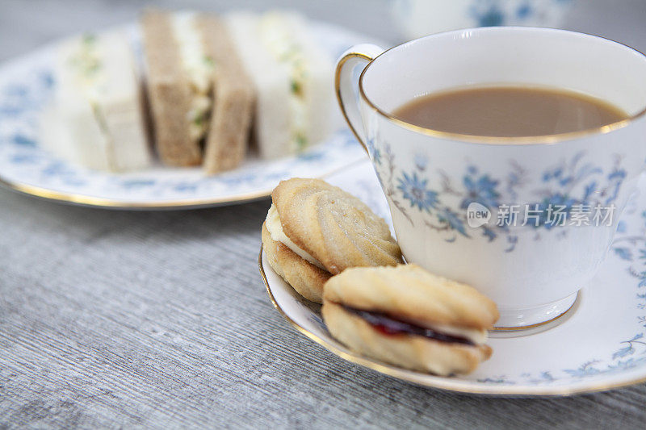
- distant one of the cup handle, the jam filled biscuit at 410,318: cup handle
- the jam filled biscuit at 410,318 real-world length (millimetres): 49
